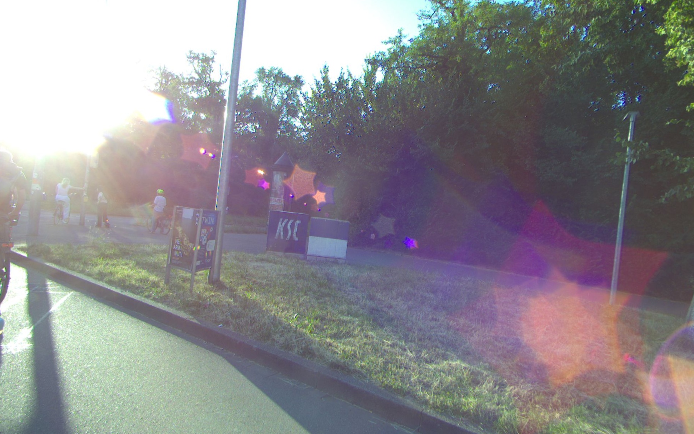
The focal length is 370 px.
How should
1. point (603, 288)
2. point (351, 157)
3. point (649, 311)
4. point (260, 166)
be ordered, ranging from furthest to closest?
point (260, 166)
point (351, 157)
point (603, 288)
point (649, 311)

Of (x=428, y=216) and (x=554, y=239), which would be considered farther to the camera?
(x=428, y=216)

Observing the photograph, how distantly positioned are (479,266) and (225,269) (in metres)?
11.7

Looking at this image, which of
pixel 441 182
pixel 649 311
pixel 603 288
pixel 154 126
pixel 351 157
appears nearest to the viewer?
pixel 649 311

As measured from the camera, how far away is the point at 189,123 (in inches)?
1665

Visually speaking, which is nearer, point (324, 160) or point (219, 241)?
point (219, 241)

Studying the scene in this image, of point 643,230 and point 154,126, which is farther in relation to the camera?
point 154,126

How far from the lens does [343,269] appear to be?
900 cm

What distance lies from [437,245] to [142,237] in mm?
12447

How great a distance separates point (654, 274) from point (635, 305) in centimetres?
440

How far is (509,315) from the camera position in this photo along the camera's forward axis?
616 centimetres

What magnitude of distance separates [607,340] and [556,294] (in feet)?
15.7

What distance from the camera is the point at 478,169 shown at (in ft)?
50.5

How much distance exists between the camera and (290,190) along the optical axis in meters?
24.4

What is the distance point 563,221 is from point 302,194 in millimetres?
53719

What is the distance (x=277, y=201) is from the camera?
947 inches

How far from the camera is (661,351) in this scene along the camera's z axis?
508cm

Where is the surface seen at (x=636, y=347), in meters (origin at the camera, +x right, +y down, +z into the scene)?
(4.04, 1.76, 5.05)

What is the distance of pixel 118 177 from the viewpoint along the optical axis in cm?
4402

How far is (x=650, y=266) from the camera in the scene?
1202 centimetres

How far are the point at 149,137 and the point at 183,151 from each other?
6007mm

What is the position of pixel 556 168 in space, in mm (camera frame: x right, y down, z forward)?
(7197, -1611, 12589)

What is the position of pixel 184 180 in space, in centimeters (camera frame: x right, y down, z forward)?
(-1873, -401, 4237)
